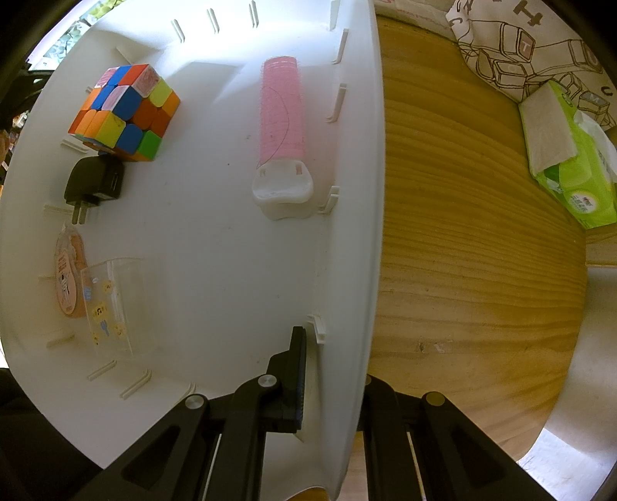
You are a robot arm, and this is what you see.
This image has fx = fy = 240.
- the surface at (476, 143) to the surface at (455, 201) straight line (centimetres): 4.6
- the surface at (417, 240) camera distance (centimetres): 11.0
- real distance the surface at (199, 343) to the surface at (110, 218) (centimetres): 11.4
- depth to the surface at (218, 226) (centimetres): 12.3
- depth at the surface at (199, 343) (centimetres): 13.2
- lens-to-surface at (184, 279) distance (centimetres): 12.9
